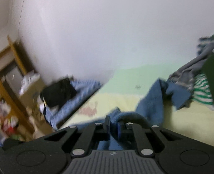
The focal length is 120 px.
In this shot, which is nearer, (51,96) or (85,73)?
(51,96)

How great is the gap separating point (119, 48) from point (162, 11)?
1.122ft

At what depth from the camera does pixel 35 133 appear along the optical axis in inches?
80.96

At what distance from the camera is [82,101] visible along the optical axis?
745mm

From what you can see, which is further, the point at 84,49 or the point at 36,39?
the point at 36,39

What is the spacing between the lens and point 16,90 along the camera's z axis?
2.581 m

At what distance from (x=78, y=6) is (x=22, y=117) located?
2.455 metres

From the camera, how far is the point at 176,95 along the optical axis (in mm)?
315

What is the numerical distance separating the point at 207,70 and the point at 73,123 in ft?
1.926

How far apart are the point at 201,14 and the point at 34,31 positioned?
160.6 cm

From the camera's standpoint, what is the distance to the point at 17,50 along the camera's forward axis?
1.945 meters

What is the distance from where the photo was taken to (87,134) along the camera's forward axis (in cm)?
7.6

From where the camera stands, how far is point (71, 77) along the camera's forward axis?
1.212 m

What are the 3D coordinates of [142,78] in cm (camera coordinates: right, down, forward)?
(17.5, -4.1, 55.7)

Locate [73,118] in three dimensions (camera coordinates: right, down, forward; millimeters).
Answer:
(-168, 154, 548)

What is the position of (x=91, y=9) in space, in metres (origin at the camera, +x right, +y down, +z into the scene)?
(-0.102, -0.467, 0.591)

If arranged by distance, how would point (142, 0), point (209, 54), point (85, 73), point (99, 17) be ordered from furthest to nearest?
point (85, 73), point (99, 17), point (142, 0), point (209, 54)

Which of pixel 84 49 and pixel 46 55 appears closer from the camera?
pixel 84 49

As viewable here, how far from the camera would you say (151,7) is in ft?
1.327

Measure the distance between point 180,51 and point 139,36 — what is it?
21.8 cm

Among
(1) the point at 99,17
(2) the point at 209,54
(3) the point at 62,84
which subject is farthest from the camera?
(3) the point at 62,84

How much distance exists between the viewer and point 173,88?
1.056 ft

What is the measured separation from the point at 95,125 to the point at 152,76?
0.498 m
